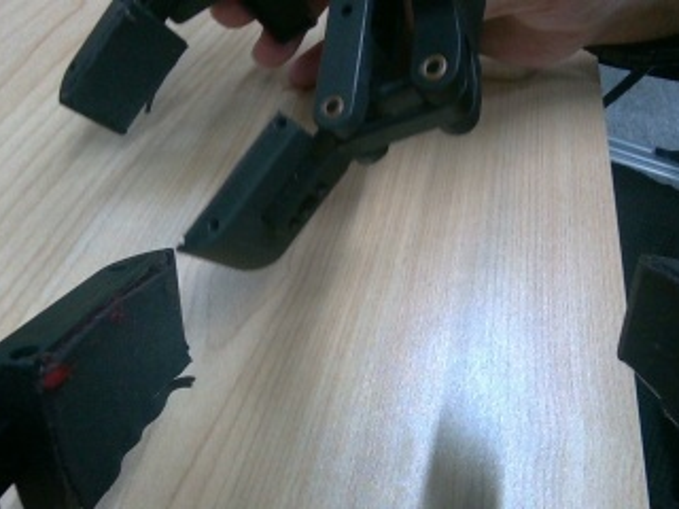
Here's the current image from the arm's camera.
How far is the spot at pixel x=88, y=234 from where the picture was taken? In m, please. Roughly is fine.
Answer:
Around 0.15 m.
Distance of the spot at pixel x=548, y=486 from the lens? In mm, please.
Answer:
Around 122 mm.
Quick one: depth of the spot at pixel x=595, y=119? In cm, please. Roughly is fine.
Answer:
Around 21 cm.
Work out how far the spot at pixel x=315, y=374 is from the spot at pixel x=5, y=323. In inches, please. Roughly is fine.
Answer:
Around 3 in.
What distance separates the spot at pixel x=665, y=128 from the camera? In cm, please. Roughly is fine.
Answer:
Around 114 cm.
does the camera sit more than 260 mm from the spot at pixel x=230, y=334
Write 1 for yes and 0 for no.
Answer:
0
